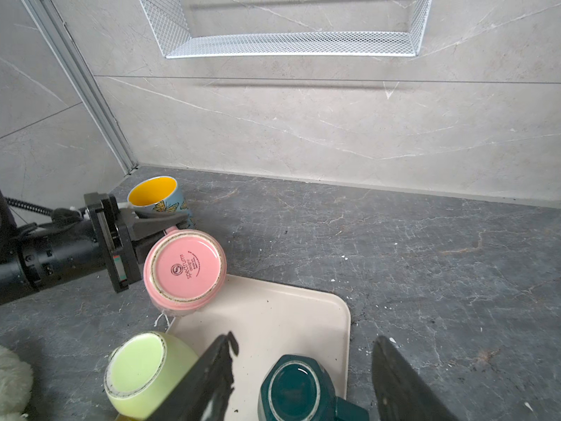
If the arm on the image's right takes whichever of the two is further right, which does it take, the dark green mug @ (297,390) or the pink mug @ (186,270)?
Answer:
the dark green mug
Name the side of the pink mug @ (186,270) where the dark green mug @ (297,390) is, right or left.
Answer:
right
